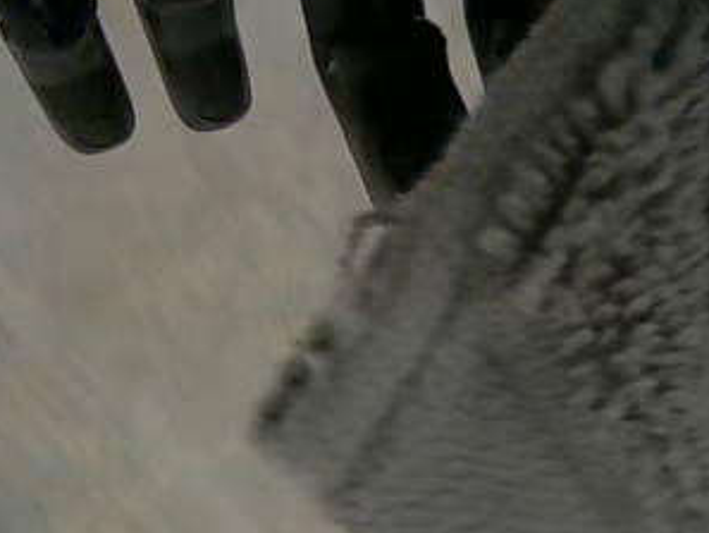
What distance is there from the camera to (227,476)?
26.75 inches

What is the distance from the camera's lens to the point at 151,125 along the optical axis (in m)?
0.673

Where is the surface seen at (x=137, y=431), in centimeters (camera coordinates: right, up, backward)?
(-15.1, -11.7, -67.4)

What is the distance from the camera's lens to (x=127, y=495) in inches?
26.56

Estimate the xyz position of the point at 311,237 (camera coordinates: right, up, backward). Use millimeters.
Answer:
(-29, 19, -681)

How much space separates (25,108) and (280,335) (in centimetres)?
22.1

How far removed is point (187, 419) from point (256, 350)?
2.71 inches

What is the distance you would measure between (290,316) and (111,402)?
0.448 ft

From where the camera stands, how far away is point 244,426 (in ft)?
2.231

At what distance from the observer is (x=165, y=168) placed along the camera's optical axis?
2.211 ft

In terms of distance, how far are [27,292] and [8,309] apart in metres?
0.017

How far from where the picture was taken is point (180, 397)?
676 mm

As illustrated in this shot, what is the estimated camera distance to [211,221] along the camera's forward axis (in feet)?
2.219

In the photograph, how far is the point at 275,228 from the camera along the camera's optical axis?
0.680m

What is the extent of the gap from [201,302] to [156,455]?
0.371 ft

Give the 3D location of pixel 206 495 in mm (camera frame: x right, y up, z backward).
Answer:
(-106, -165, -679)

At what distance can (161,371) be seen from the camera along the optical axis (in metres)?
0.675
